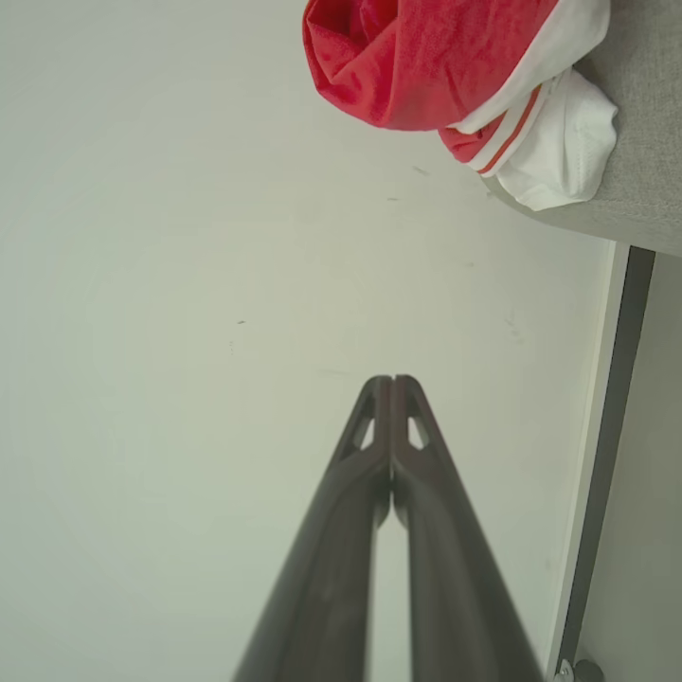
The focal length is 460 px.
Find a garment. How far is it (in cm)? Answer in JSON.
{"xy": [450, 67], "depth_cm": 17.8}
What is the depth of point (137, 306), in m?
0.589
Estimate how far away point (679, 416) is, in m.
0.646
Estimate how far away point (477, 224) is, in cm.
60.2
